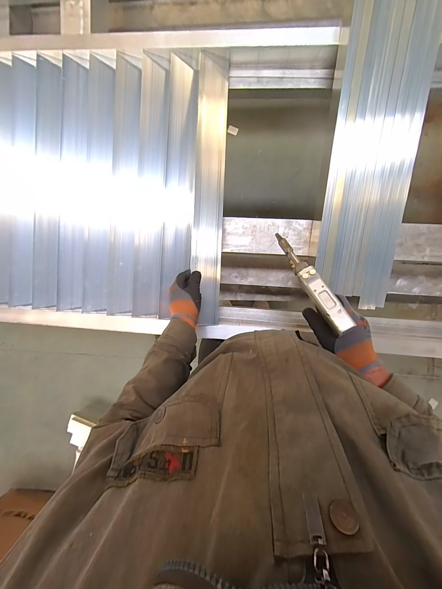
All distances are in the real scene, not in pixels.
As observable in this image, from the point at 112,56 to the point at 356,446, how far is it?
38.02 inches

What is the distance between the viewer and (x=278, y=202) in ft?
4.461

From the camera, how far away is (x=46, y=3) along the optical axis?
935 millimetres

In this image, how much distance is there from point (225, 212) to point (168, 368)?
1.165 m

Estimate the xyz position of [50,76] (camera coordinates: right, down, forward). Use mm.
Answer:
(-462, -590, 645)

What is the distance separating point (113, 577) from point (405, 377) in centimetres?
165.2

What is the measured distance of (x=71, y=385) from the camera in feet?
5.096

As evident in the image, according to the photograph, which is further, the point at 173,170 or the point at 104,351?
the point at 104,351

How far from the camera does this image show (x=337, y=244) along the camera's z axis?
583 mm

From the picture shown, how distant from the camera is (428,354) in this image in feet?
2.015

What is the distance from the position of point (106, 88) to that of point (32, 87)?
202 millimetres

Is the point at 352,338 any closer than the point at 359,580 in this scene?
No

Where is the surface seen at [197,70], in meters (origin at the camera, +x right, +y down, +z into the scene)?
(-0.063, -0.592, 0.631)

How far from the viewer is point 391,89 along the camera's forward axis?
52.9cm

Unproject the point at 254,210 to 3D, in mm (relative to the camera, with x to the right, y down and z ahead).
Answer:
(196, -500, 1413)

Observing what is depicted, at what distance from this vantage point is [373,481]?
185 millimetres

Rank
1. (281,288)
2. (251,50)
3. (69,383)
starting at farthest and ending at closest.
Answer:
1. (69,383)
2. (281,288)
3. (251,50)

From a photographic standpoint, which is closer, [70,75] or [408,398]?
[408,398]

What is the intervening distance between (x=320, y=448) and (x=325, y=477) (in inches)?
1.02

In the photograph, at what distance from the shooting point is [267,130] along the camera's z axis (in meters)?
1.346

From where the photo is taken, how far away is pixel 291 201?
1.350m

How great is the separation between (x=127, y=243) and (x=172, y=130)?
1.072 feet

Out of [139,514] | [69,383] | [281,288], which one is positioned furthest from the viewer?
[69,383]
